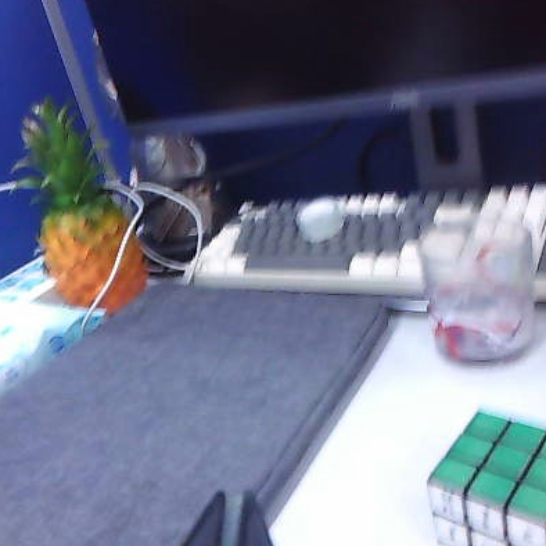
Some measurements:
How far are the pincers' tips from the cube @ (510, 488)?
about 227 mm
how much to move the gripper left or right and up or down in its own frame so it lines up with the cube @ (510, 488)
right: 104 mm, down: 156 mm
